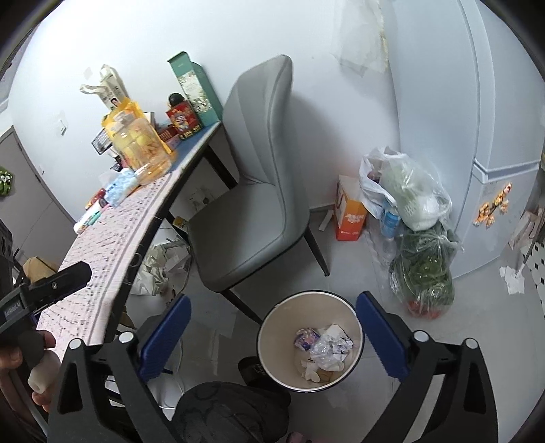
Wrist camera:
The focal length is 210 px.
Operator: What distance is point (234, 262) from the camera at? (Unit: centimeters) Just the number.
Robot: 61.0
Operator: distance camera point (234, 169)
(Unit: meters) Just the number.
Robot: 0.940
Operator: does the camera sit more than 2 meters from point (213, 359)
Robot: no
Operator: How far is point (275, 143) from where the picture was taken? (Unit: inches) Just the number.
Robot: 17.2
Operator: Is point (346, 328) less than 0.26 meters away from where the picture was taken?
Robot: no
